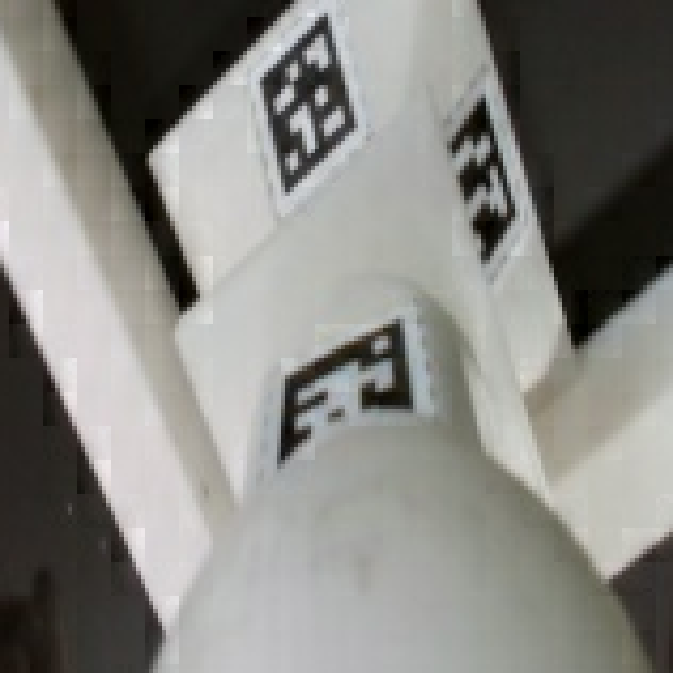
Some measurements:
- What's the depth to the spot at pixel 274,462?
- around 9.6 cm
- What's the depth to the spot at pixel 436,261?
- around 12.5 cm
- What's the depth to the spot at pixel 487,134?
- around 17.2 cm
